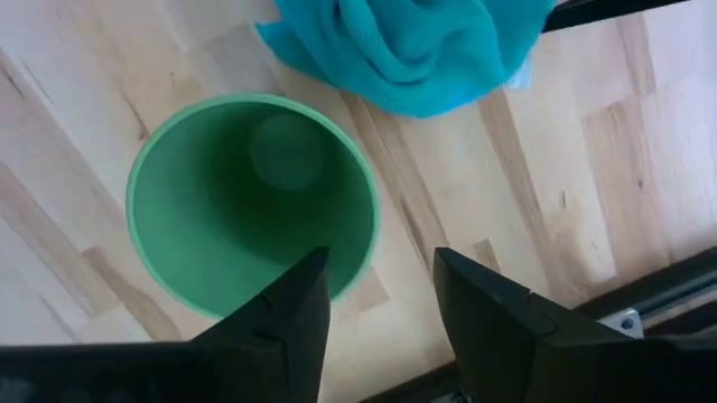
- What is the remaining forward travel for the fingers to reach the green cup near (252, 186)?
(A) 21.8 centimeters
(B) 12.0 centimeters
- (B) 12.0 centimeters
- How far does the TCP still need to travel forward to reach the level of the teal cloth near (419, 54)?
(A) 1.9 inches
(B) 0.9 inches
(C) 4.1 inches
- (C) 4.1 inches
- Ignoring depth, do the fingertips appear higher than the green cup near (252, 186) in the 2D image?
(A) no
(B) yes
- (A) no
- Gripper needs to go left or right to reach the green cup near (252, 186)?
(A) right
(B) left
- (B) left
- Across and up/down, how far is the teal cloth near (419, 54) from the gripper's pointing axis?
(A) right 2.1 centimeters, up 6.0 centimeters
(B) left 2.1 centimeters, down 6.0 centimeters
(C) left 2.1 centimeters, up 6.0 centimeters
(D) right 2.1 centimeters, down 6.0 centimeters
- (A) right 2.1 centimeters, up 6.0 centimeters
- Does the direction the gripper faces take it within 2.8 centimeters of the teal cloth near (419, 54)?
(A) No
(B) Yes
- (A) No
